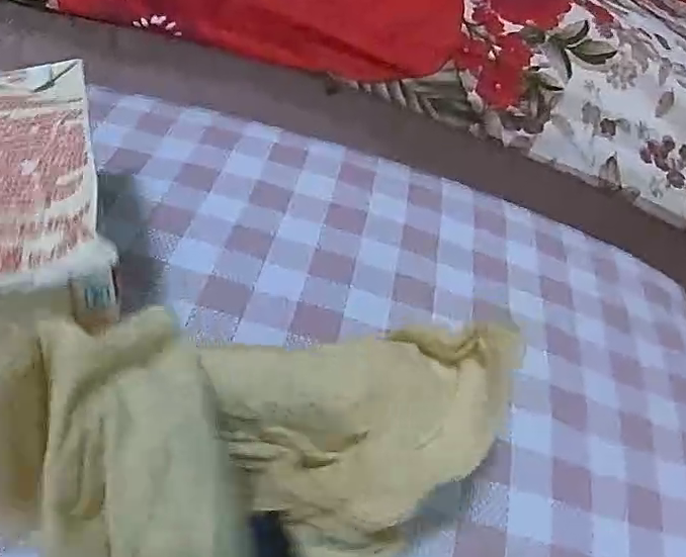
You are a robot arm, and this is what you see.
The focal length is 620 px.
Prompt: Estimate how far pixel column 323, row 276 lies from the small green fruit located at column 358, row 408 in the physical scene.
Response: no small green fruit visible

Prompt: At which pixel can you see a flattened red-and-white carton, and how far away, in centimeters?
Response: column 27, row 179, 13.4 centimetres

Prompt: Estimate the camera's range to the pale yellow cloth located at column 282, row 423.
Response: 12.1 centimetres

